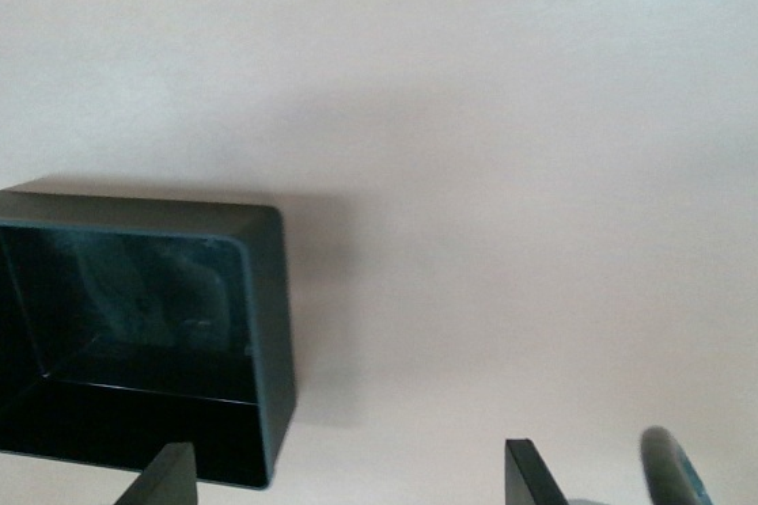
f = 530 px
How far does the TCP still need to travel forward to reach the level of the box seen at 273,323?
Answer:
273 millimetres
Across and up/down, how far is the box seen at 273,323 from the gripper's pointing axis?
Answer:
79 millimetres to the left, 27 millimetres down
